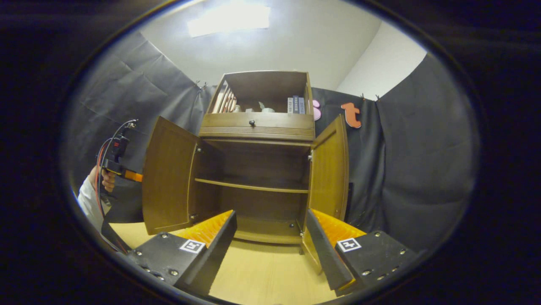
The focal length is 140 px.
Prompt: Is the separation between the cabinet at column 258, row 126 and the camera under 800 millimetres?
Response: yes

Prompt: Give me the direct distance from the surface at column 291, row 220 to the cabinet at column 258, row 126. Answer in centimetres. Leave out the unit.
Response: 76.5

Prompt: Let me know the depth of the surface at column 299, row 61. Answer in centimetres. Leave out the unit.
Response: 175.0

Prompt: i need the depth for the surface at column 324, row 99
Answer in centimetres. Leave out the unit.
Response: 113.8

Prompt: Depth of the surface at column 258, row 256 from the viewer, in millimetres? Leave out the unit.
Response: 489

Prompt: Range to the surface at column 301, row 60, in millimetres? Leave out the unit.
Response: 1738

